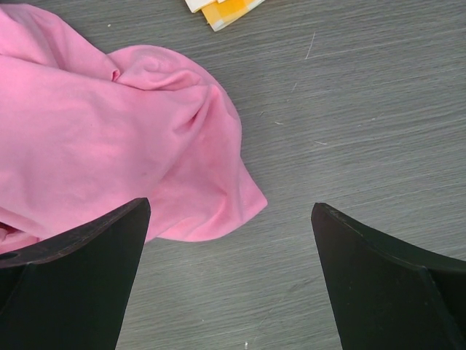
- TCP lateral offset to the pink cloth near (103, 130): Left by 10.4 cm
